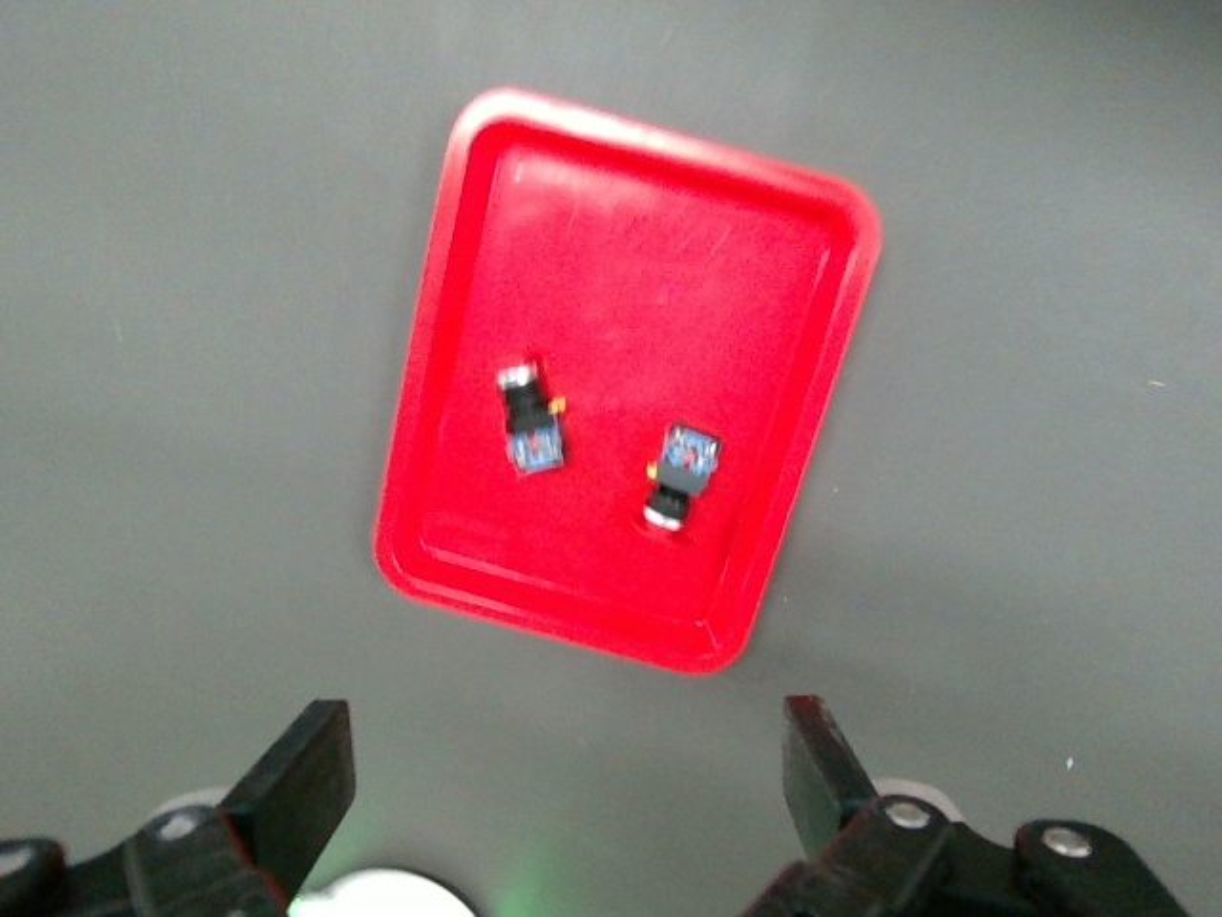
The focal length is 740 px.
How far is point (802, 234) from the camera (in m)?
0.462
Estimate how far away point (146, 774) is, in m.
0.603
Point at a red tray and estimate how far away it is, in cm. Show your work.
Pixel: (650, 287)
Edges: (540, 634), (681, 135)
Apparent size = √((681 − 540)² + (634 − 135)²) = 519 px
True size ≈ 33.4 cm
Distance = focal length × true size / apparent size = 740 × 33.4 / 519 = 47.6 cm
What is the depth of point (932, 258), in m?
0.461
